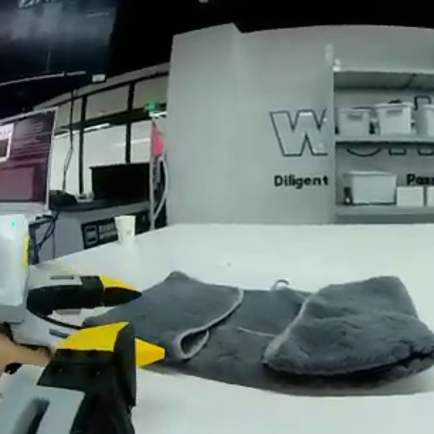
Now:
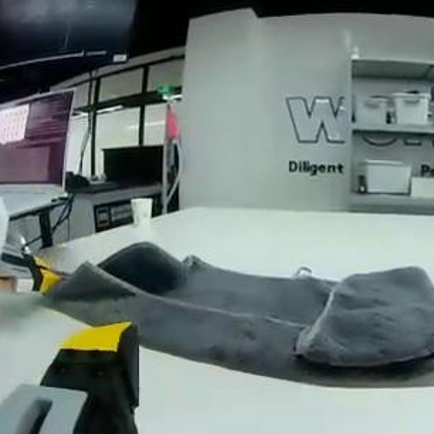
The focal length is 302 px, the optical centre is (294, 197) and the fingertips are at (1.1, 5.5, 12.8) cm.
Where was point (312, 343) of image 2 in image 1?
[277, 352]
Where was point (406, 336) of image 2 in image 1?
[371, 344]
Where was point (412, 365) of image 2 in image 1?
[378, 372]
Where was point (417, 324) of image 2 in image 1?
[384, 331]
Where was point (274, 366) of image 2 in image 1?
[244, 375]
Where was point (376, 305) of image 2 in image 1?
[346, 314]
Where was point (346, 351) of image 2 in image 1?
[311, 359]
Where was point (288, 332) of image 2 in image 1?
[258, 342]
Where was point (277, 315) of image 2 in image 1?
[250, 326]
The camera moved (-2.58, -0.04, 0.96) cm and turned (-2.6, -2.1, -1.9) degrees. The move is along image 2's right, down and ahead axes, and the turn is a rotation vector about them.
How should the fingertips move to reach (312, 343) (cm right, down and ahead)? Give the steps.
In image 1: (277, 352)
Lens distortion: too large to triangulate
Depth ≈ 24.9 cm
Right of the camera ≈ 1.6 cm
Down from the camera ≈ 13.2 cm
Offset = (right, down, depth) - fingertips = (1.6, 13.2, 24.9) - (1.1, 5.5, 12.8) = (0.5, 7.7, 12.1) cm
Between the fingers? no
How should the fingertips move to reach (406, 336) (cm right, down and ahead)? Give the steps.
In image 1: (371, 344)
Lens distortion: too large to triangulate
Depth ≈ 24.5 cm
Right of the camera ≈ 10.4 cm
Down from the camera ≈ 13.0 cm
Offset = (right, down, depth) - fingertips = (10.4, 13.0, 24.5) - (1.1, 5.5, 12.8) = (9.3, 7.5, 11.7) cm
Between the fingers? no
